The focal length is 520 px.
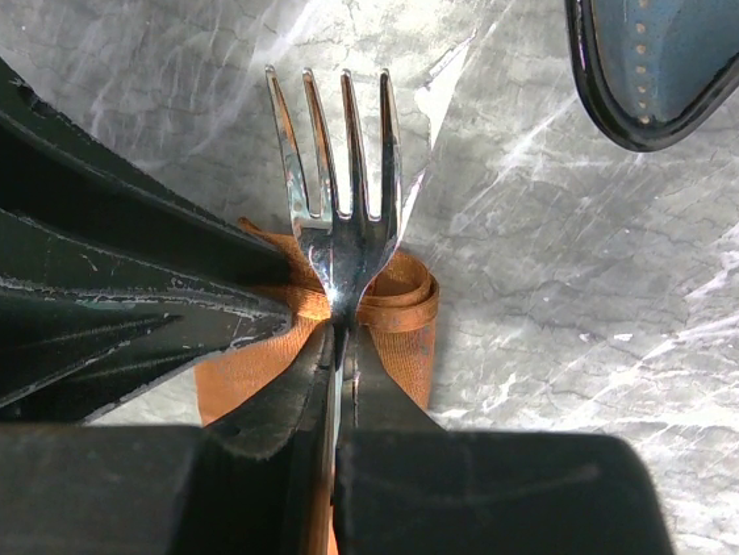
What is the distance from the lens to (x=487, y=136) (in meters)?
0.148

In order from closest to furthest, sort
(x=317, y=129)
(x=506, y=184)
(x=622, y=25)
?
1. (x=622, y=25)
2. (x=317, y=129)
3. (x=506, y=184)

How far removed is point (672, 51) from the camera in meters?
0.099

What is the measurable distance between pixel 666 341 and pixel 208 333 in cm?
14.0

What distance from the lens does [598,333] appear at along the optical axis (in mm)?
168

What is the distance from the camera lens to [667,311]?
0.524ft

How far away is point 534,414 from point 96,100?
7.31 inches

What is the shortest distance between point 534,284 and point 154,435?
147 millimetres

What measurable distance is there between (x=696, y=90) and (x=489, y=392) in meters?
0.119

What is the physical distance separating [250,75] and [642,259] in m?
0.130

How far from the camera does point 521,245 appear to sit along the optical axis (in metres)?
0.160

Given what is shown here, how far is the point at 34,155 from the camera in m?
0.108

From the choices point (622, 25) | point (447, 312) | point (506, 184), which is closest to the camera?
point (622, 25)

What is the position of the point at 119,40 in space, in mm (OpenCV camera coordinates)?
(-78, -74, 157)

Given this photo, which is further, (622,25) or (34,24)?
(34,24)

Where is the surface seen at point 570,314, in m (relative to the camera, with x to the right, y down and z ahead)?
(0.064, 0.012, 0.167)

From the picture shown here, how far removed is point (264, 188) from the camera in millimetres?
169

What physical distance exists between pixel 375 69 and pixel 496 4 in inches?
1.41

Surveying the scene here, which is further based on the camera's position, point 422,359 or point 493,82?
point 422,359

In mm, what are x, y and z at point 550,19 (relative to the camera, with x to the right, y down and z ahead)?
(46, -66, 132)

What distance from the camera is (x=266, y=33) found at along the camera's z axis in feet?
0.484

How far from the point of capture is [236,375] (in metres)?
0.185

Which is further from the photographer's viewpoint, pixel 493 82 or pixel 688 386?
pixel 688 386
